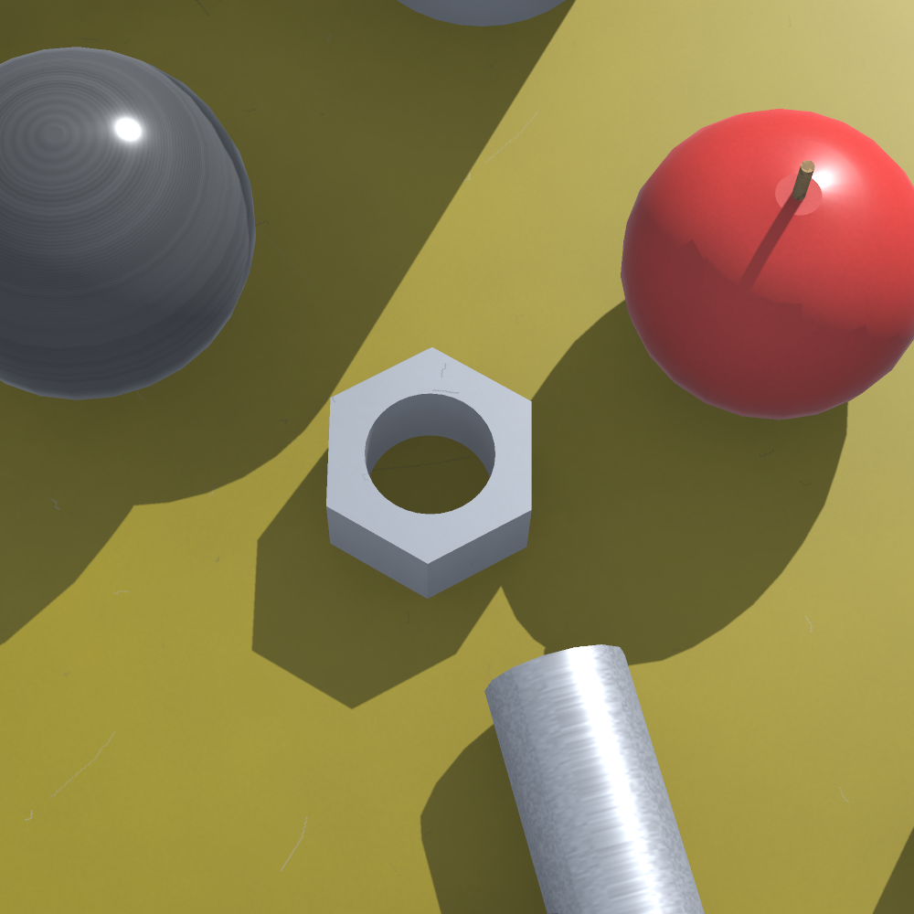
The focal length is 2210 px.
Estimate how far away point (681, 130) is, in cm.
46.9
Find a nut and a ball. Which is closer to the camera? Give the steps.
Nut: pixel (426, 410), depth ≈ 43.0 cm
Ball: pixel (112, 224), depth ≈ 38.9 cm
Depths: 38.9 < 43.0
Answer: ball
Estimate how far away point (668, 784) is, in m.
0.415
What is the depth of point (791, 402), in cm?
41.4
